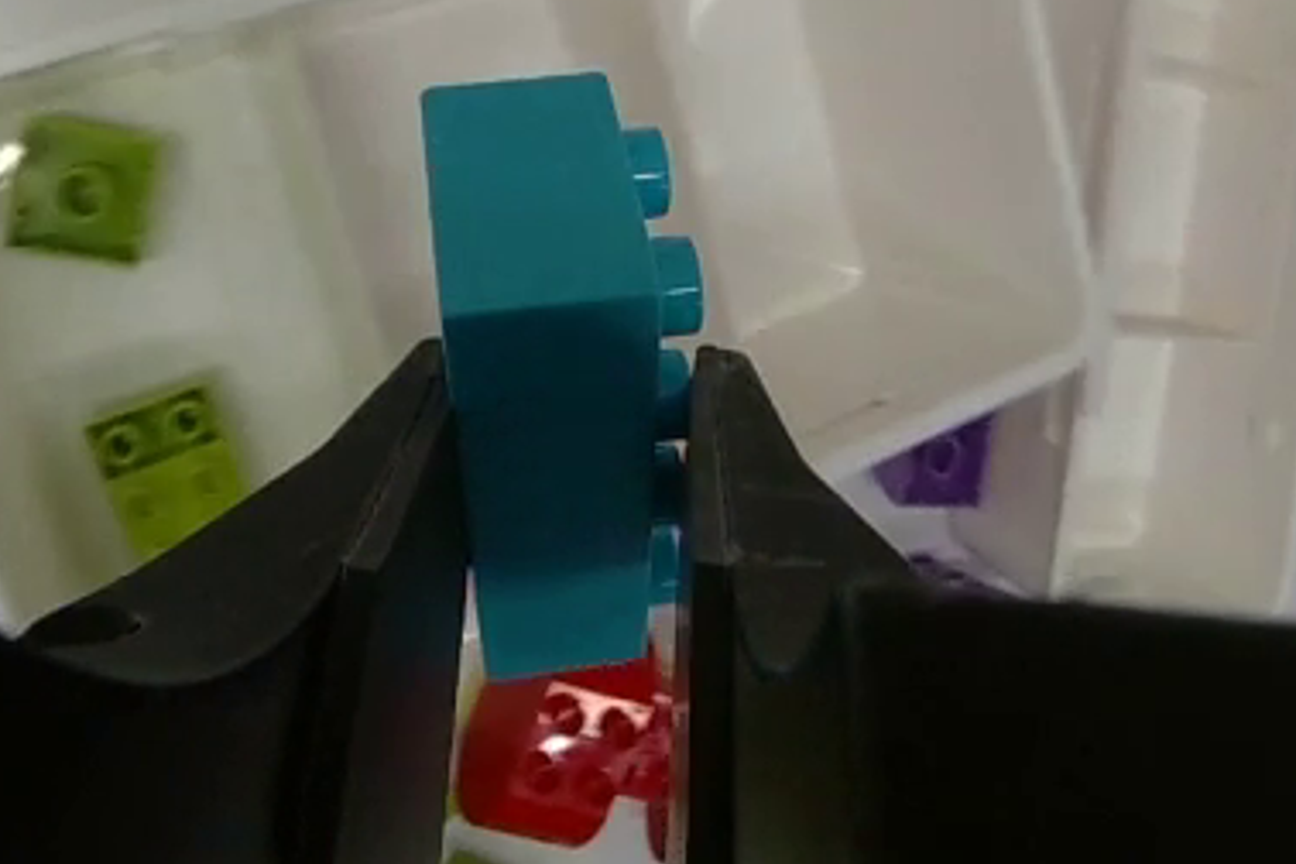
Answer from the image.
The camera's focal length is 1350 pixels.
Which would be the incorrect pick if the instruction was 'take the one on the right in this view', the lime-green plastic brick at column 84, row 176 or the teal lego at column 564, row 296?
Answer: the lime-green plastic brick
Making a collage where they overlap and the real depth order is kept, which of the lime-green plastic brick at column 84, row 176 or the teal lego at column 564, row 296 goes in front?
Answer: the teal lego
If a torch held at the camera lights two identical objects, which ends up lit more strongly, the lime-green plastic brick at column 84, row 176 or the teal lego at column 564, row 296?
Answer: the teal lego
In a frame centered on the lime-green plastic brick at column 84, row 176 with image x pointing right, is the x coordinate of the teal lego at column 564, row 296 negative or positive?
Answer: positive
